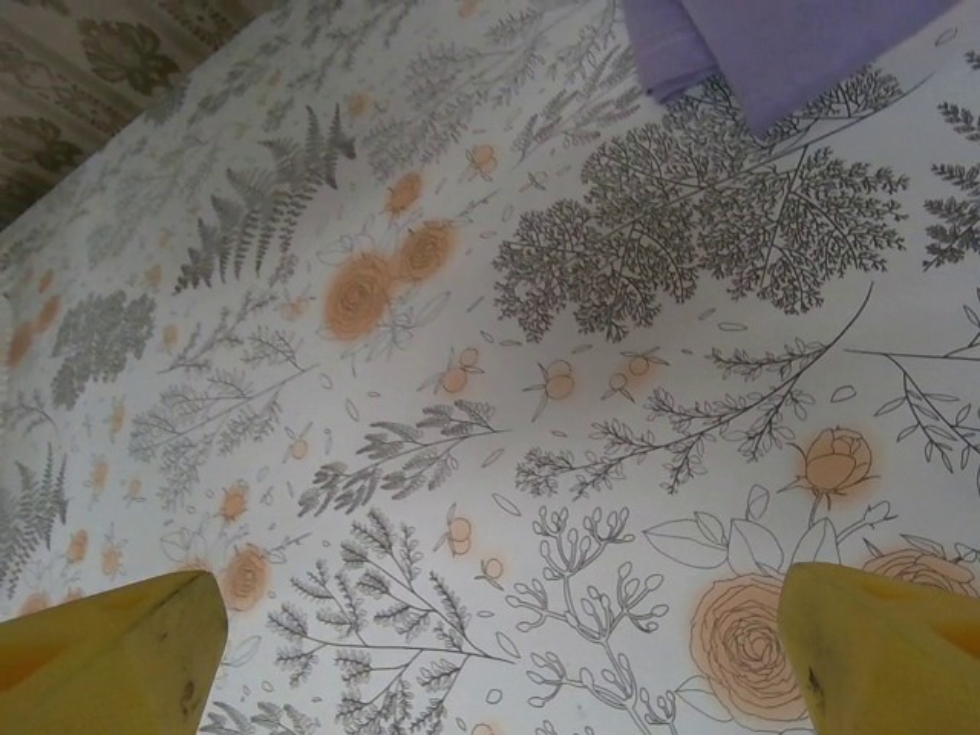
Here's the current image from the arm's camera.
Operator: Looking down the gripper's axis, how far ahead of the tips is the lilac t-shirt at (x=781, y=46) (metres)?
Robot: 0.146 m
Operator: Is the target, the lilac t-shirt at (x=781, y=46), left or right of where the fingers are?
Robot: right
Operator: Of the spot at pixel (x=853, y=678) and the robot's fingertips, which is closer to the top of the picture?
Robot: the robot's fingertips
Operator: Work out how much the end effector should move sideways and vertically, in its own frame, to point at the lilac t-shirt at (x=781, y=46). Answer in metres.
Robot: right by 0.092 m, up by 0.085 m
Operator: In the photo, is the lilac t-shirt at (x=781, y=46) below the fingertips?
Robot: no
